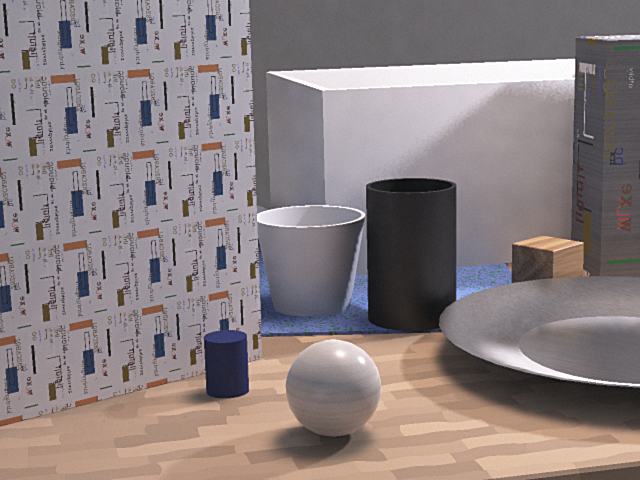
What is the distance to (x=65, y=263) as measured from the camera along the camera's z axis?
71.3cm

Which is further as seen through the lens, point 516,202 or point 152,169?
point 516,202

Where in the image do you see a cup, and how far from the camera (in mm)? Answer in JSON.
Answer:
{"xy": [310, 257], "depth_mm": 893}

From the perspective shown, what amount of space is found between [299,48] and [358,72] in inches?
125.12

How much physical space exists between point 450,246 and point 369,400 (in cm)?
24.1

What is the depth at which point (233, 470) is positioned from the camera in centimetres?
63.0

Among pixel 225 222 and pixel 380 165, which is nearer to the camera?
pixel 225 222

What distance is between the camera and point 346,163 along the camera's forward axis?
1016mm

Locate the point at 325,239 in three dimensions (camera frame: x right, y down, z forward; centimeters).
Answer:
(0.4, 0.0, 88.9)

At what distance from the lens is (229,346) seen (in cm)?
73.5

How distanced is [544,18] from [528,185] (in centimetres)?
325.7

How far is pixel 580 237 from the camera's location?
3.413 ft

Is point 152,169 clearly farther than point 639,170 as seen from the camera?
No

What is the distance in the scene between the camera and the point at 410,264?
0.857m

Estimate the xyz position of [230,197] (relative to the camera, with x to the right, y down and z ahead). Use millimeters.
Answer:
(-61, -29, 781)

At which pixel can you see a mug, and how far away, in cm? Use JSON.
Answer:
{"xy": [411, 252], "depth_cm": 85.5}

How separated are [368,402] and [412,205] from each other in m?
0.230

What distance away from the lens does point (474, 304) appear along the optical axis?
0.868 meters

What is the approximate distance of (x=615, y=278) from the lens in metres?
0.924
